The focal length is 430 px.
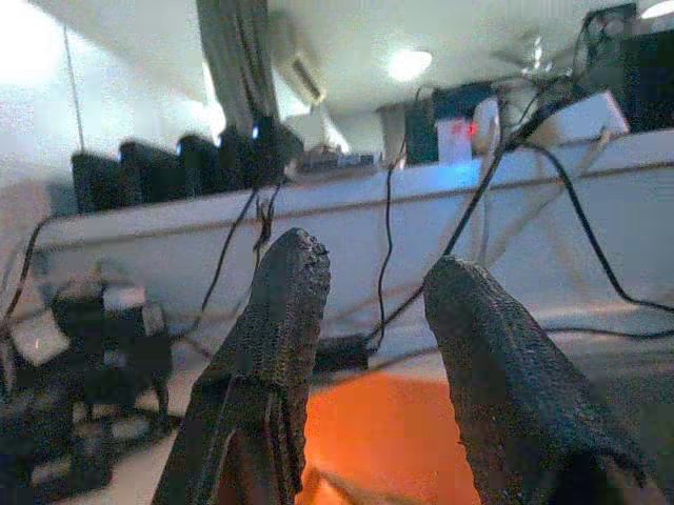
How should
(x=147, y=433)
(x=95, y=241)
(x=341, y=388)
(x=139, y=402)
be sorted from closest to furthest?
(x=341, y=388) → (x=147, y=433) → (x=139, y=402) → (x=95, y=241)

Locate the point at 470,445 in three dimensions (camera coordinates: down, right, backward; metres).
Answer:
(0.035, 0.024, -0.078)

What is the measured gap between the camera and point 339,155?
506 mm

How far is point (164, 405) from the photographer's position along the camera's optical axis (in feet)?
1.371

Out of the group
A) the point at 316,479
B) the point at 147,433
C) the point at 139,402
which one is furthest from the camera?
the point at 139,402

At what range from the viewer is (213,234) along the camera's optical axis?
0.586 meters

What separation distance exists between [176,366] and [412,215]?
0.378 m

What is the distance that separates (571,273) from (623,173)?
131 mm

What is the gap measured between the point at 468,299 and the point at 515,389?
0.023 metres

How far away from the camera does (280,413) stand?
64mm

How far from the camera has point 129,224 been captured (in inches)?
23.65

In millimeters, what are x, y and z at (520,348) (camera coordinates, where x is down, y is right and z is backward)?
(15, 28, -66)

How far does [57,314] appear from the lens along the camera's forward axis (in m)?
0.511

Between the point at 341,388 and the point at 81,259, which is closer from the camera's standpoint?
the point at 341,388

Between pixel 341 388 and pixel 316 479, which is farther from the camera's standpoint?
pixel 341 388

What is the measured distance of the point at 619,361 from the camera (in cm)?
45.2

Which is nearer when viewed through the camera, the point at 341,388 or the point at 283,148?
the point at 341,388

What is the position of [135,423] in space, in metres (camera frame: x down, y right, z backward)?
(0.171, -0.205, -0.427)

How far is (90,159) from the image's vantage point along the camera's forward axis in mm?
663

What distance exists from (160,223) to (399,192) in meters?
0.331

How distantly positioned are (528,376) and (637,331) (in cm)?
55.1

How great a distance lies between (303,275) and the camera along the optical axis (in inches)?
3.47

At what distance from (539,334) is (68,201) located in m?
0.815
